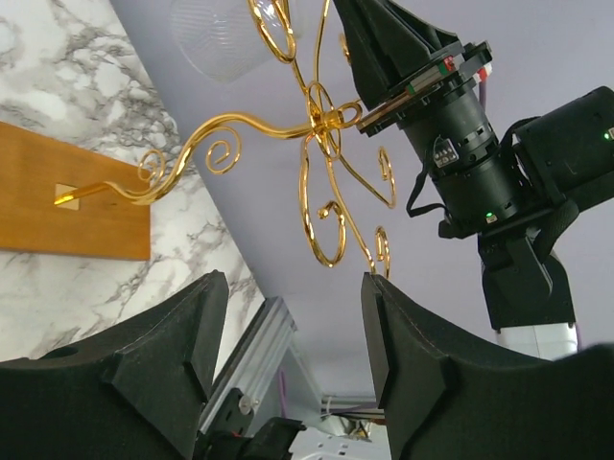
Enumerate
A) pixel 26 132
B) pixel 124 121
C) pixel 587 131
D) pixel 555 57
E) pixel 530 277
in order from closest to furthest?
pixel 587 131 < pixel 530 277 < pixel 26 132 < pixel 555 57 < pixel 124 121

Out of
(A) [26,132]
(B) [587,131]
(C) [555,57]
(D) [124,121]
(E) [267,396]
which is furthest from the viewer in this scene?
(E) [267,396]

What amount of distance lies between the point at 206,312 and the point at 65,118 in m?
0.43

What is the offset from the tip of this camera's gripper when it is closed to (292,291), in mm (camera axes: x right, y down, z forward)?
(-29, 94, 596)

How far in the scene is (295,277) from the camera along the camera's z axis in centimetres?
72.1

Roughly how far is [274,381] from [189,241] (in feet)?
1.06

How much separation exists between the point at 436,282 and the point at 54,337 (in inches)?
20.95

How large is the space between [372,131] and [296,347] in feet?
2.02

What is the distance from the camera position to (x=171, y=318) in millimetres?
95

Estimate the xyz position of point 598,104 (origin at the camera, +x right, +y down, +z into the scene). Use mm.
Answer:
(188, -85, 243)

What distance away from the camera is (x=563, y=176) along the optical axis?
256 millimetres

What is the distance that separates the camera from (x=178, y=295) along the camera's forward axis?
115 mm

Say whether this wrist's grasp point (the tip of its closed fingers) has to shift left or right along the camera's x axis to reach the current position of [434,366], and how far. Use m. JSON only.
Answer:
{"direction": "right", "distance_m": 0.029}

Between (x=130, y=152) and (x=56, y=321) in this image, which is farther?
(x=130, y=152)

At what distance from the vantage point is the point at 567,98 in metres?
0.43

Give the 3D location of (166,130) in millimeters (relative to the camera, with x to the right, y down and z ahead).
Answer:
(-218, -157, 566)

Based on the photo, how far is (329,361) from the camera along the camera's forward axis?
81.7 centimetres

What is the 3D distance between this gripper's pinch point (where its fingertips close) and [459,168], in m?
0.18

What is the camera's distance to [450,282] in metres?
0.61

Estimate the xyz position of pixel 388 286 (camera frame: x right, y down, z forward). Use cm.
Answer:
(2.6, 1.7, 12.5)

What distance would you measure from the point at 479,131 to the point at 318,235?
412 mm

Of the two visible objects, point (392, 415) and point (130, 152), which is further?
point (130, 152)

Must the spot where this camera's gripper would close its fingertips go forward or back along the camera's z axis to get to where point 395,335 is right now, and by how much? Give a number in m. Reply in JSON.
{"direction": "back", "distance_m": 0.054}

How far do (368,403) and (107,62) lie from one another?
78.7 centimetres

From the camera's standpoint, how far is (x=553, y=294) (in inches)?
10.74

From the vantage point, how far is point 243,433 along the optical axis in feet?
1.95

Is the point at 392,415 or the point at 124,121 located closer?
the point at 392,415
